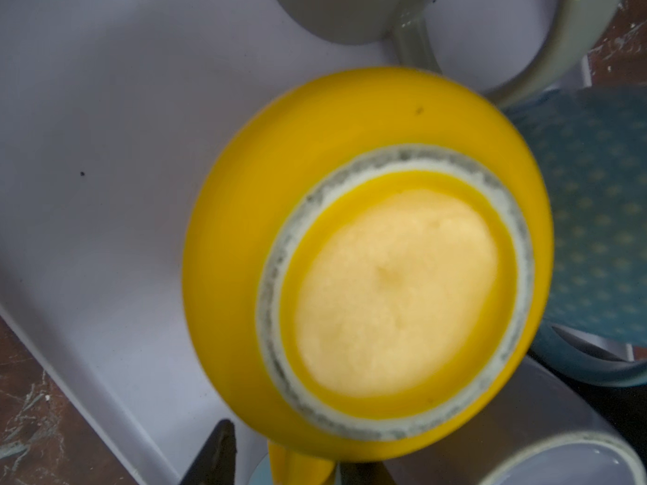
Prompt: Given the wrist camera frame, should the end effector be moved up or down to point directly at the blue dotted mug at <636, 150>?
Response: up

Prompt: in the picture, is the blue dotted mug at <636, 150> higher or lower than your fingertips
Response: Higher

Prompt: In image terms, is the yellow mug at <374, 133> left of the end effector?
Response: No

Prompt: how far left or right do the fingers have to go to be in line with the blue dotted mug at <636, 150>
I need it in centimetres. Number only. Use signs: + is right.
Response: 8.3

